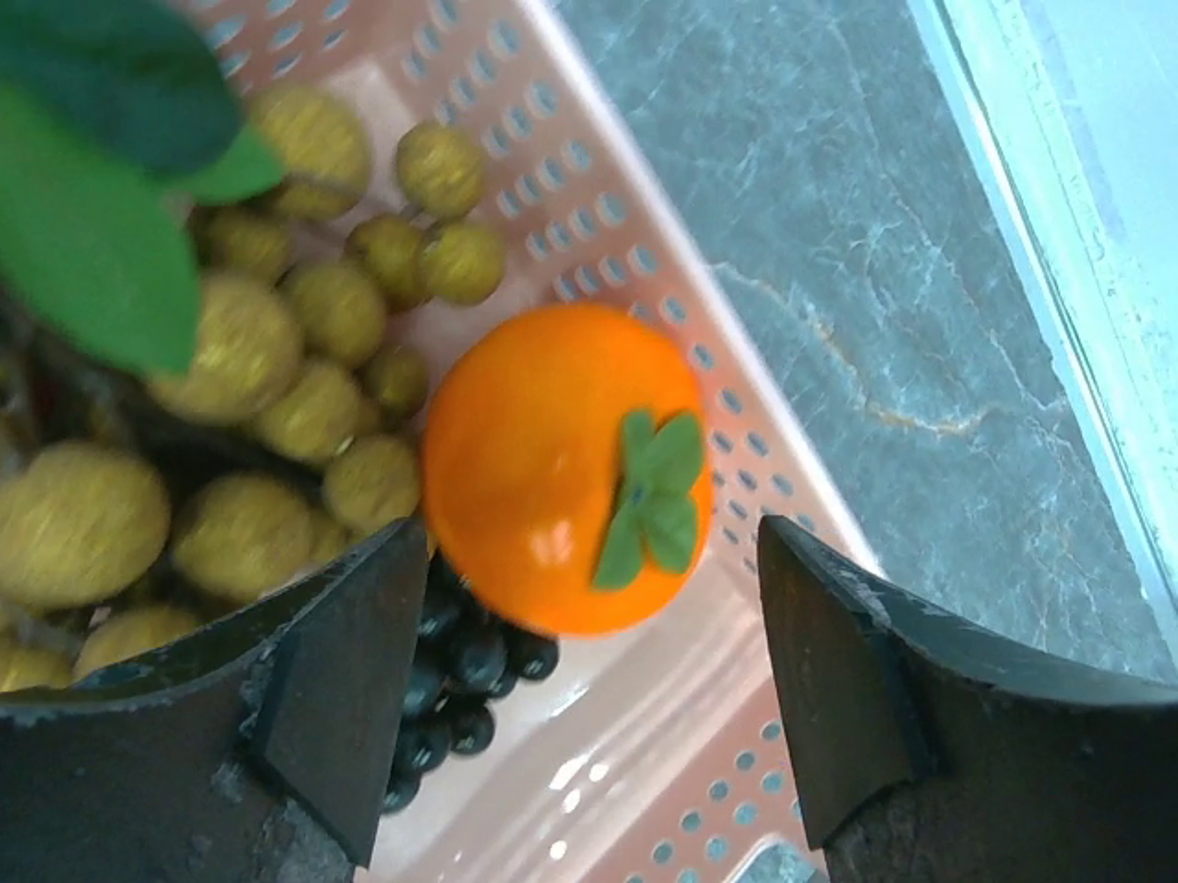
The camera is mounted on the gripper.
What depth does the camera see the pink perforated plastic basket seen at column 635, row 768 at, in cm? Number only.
26.9
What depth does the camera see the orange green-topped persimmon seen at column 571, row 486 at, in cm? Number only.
15.9
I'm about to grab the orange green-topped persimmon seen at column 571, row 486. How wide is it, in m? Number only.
0.071
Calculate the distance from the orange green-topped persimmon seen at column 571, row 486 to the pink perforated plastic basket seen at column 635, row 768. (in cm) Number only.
16.0
